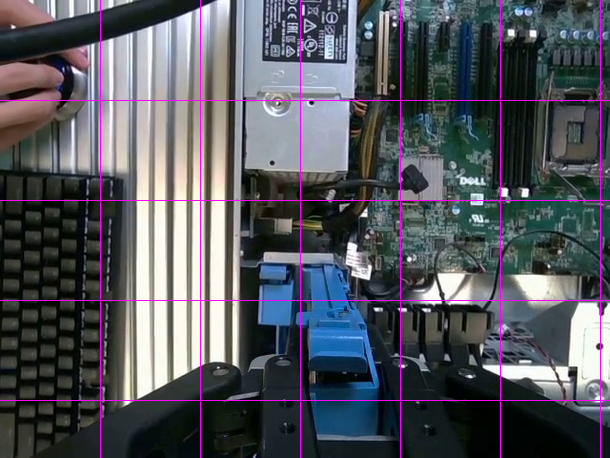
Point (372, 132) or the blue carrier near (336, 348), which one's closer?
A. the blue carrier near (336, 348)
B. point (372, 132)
A.

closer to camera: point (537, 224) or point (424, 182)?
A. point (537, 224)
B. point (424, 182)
B.

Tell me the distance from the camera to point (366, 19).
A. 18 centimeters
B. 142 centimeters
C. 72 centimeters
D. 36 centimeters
D.

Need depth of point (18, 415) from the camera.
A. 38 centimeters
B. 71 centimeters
A.

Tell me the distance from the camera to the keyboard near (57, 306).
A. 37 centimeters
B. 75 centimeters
A.

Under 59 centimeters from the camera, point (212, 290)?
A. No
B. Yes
B.

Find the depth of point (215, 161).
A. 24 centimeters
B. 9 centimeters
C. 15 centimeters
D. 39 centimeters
D.

